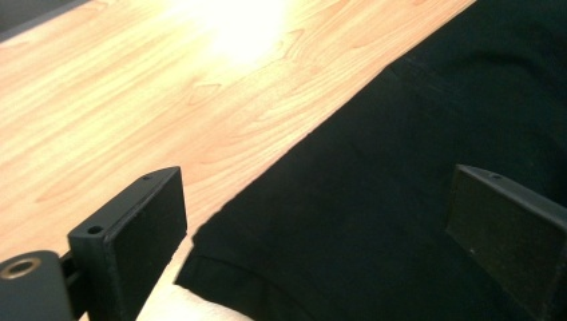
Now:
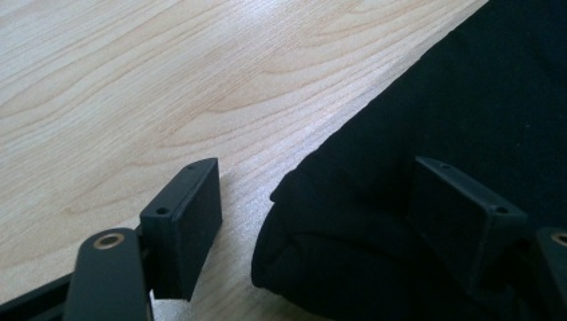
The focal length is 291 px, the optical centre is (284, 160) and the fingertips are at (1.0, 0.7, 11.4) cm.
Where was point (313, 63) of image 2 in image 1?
[230, 155]
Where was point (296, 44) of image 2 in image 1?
[221, 144]
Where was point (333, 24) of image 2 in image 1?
[244, 129]
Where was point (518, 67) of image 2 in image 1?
[345, 153]
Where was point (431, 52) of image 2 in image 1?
[295, 148]
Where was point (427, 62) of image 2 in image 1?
[291, 155]
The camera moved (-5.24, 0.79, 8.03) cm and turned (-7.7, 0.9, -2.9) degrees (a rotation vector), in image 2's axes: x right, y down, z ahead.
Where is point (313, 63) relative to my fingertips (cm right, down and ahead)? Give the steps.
Same point in image 1: (230, 155)
Lens distortion: small
With the camera's turn undone = (230, 155) rotated by (7.7, -0.9, 2.9) degrees = (226, 113)
Shift in x = 226 − 313 = -87 px
Pixels from centre = 226 − 284 = -58 px
Depth = (focal length × move right − pixels from centre × move ahead) ÷ shift = (291 × (-5.24) − (-58) × 8.03) ÷ (-87) = (-1524.84 − (-465.74)) ÷ (-87) = -1059.1 ÷ (-87) = 12.2 cm
Right of the camera = (x − centre x) × depth ÷ focal length = (313 − 284) × 12.2 ÷ 291 = 1.2 cm
Down from the camera = (y − centre y) × depth ÷ focal length = (63 − 160) × 12.2 ÷ 291 = -4.1 cm
Offset = (right, down, depth) − fingertips = (1.2, -4.1, 12.2) − (1.0, 0.7, 11.4) = (0.2, -4.8, 0.8) cm
If I closed now, would that point be between the fingertips? no
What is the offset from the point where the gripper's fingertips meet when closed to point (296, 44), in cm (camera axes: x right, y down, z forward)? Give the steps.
Same point in image 1: (221, 144)
Lens distortion: small
With the camera's turn undone = (221, 144) rotated by (7.7, -0.9, 2.9) degrees = (217, 101)
Shift in x = 217 − 296 = -79 px
Pixels from centre = 217 − 284 = -67 px
Depth = (focal length × move right − pixels from centre × move ahead) ÷ shift = (291 × (-5.24) − (-67) × 8.03) ÷ (-79) = (-1524.84 − (-538.01)) ÷ (-79) = -986.83 ÷ (-79) = 12.5 cm
Right of the camera = (x − centre x) × depth ÷ focal length = (296 − 284) × 12.5 ÷ 291 = 0.5 cm
Down from the camera = (y − centre y) × depth ÷ focal length = (44 − 160) × 12.5 ÷ 291 = -5.0 cm
Offset = (right, down, depth) − fingertips = (0.5, -5.0, 12.5) − (1.0, 0.7, 11.4) = (-0.5, -5.7, 1.1) cm
If I closed now, would that point be between the fingertips? no
